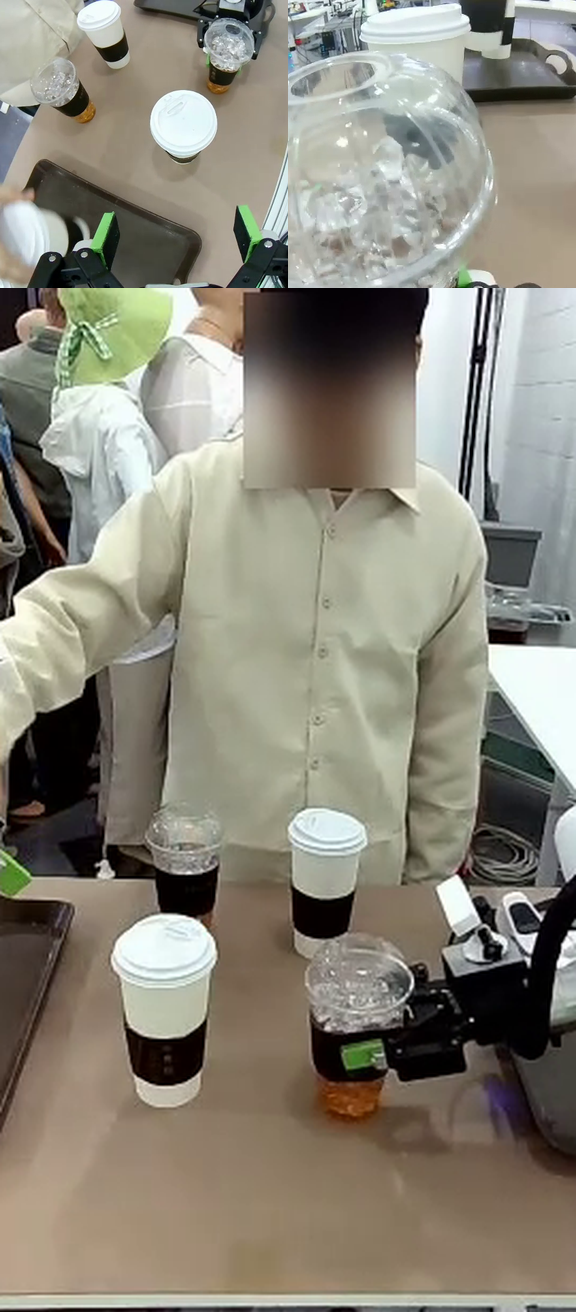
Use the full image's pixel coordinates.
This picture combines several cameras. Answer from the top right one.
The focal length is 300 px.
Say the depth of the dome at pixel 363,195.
0.077 metres

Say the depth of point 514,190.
0.289 metres

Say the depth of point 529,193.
0.284 metres

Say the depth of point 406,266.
0.073 metres

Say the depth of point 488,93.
0.437 metres

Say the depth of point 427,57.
0.206 metres

